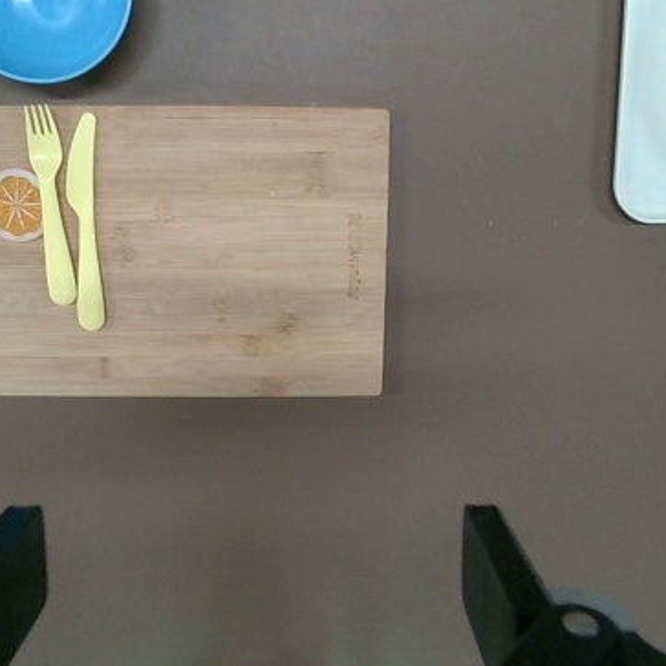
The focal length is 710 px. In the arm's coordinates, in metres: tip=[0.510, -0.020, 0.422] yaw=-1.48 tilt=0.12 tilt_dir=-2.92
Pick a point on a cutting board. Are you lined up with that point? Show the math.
Cutting board: pixel (244, 216)
Spot straight below the gripper: (278, 223)
Gap right in the picture ≈ -0.028 m
Gap up in the picture ≈ 0.006 m
Picture right, in the arm's axes = (cos(yaw), sin(yaw)) = (cos(-1.48), sin(-1.48)) = (0.091, -0.996)
Picture up, in the arm's axes = (-sin(yaw), cos(yaw)) = (0.996, 0.091)
Move = gap right × picture right + gap up × picture up = -0.028 × (0.091, -0.996) + 0.006 × (0.996, 0.091) = (0.003, 0.028) m
Target = tip + move = (0.510, -0.020) + (0.003, 0.028) = (0.513, 0.008) m
Distance to move = √(0.003² + 0.028²) = 0.028 m
Lined up (within 0.02 m)? 0.028 ≥ 0.02, so no
